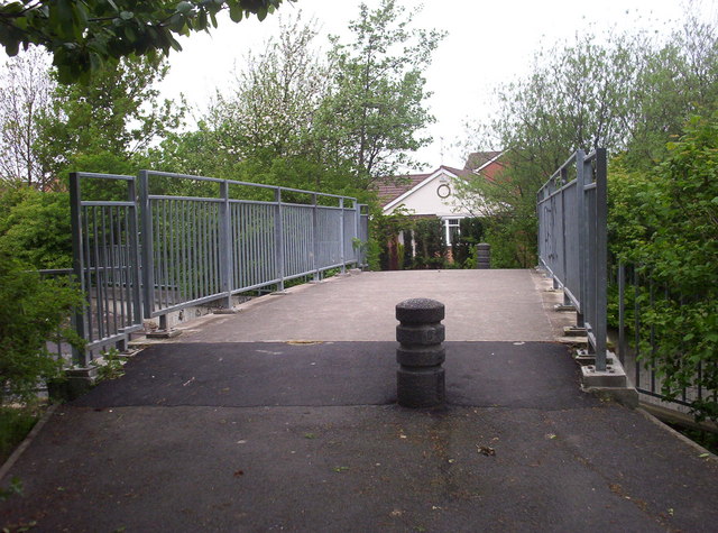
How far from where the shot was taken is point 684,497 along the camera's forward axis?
11.8 feet

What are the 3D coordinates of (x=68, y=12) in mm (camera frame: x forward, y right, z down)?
(3207, -1363, -1191)

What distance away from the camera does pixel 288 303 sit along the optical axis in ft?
32.9

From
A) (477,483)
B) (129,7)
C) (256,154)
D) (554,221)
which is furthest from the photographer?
(256,154)

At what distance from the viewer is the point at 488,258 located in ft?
77.3

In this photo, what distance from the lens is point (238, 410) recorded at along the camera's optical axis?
5082 mm

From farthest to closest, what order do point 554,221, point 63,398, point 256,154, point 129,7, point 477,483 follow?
1. point 256,154
2. point 554,221
3. point 63,398
4. point 129,7
5. point 477,483

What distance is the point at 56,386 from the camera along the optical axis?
5.45 m

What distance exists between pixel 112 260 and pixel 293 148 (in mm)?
17220

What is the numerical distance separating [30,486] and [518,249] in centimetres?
1965

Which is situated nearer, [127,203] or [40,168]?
[127,203]

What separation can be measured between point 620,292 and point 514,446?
2053 mm

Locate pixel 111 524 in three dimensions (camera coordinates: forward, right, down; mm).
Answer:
(3416, -1238, 1291)

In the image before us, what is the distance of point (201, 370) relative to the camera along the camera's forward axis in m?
6.03

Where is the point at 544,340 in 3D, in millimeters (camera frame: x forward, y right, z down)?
(6488, 1765, 704)

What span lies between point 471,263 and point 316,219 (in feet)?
47.3

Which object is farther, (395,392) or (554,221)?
(554,221)

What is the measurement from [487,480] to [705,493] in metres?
1.14

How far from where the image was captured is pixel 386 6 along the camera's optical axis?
2728 cm

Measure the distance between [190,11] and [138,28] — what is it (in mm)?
379

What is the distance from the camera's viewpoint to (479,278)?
14.1m

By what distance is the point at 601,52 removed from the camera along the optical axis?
62.7 ft

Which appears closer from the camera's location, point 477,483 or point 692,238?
point 477,483
